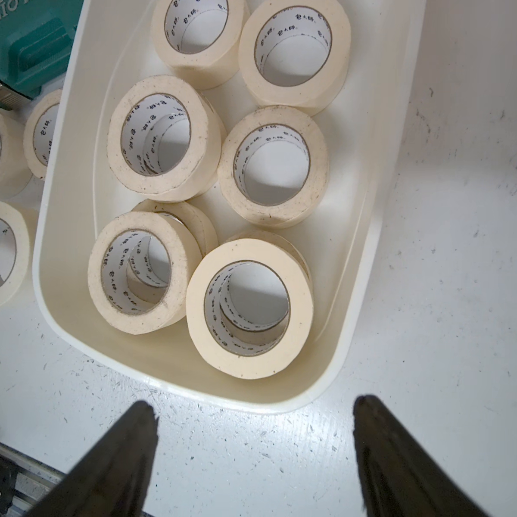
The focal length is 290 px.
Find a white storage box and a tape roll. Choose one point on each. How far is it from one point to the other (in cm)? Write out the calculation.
White storage box: at (115, 58), depth ≈ 35.2 cm
Tape roll: at (304, 88), depth ≈ 29.8 cm
Difference across the image ≈ 22.9 cm
Depth difference = 35.2 - 29.8 = 5.4 cm
Total distance = √(difference across the image² + depth difference²) = √(22.9² + 5.4²) = 23.5 cm
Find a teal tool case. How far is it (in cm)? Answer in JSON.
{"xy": [17, 35], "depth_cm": 37.9}
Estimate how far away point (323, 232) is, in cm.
31.8
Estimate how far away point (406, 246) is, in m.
0.300
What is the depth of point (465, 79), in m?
0.295
